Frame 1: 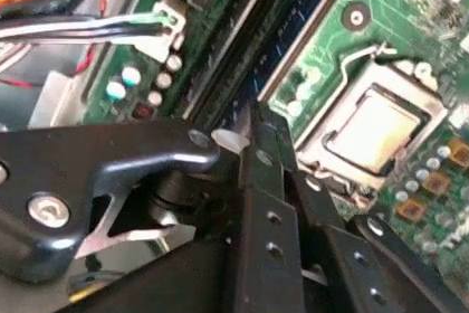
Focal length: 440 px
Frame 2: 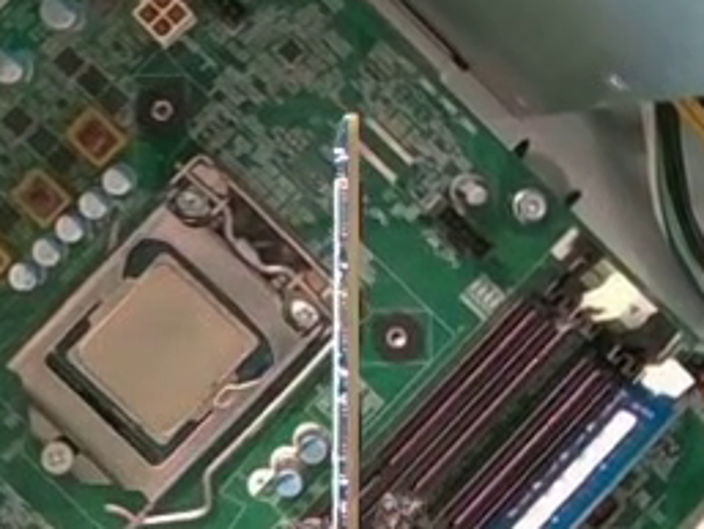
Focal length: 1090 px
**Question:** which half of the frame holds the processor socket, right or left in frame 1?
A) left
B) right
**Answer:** B

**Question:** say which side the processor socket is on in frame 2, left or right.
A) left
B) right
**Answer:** A

